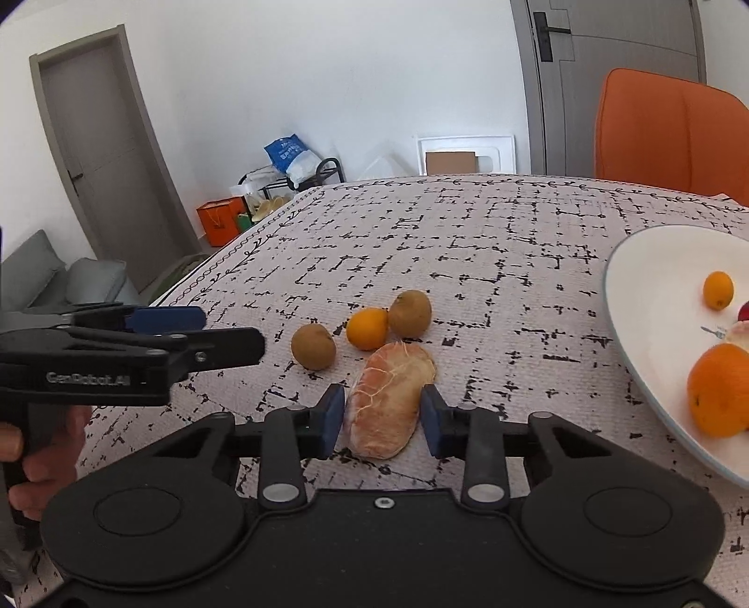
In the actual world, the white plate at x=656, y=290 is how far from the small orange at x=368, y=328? 0.183 m
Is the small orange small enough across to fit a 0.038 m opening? yep
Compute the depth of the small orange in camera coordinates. 0.200 m
